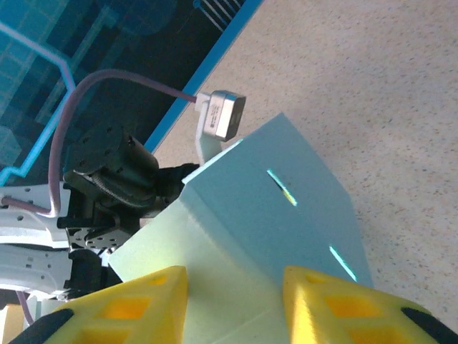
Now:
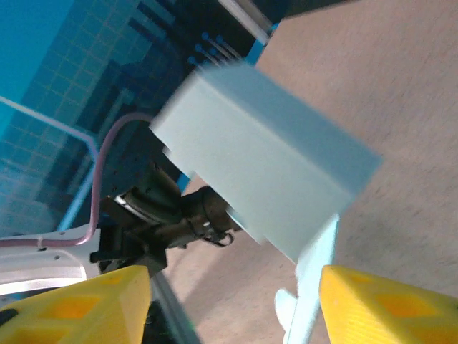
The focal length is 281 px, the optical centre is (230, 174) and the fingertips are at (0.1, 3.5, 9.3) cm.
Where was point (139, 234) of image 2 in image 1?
[111, 207]
